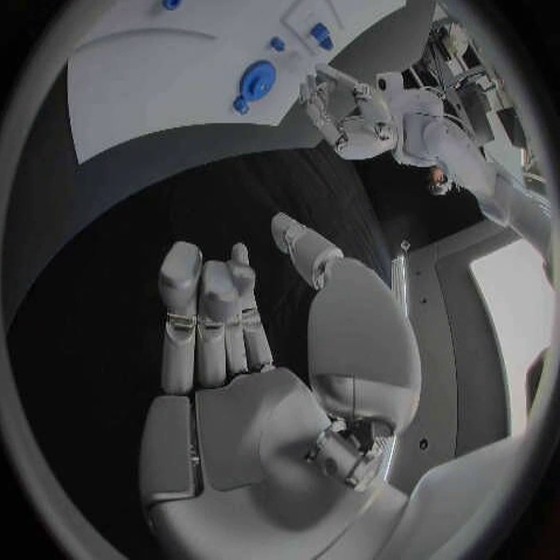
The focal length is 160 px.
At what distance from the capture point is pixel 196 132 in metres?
0.184

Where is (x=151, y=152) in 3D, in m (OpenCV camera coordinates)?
(-0.178, -0.143, 0.146)

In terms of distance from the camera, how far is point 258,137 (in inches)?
12.69

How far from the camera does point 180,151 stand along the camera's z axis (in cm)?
19.1

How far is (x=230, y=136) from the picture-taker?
25.2 cm

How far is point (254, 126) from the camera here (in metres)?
0.272

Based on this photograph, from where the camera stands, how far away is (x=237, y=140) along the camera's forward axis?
28.1 cm

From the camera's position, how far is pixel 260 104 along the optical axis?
0.715 ft

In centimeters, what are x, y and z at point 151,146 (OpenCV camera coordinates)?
(-17.2, -14.5, 13.8)

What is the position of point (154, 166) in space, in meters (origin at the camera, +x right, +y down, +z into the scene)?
(-0.192, -0.141, 0.171)

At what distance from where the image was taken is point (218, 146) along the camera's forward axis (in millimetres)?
252

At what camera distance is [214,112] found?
0.173 m
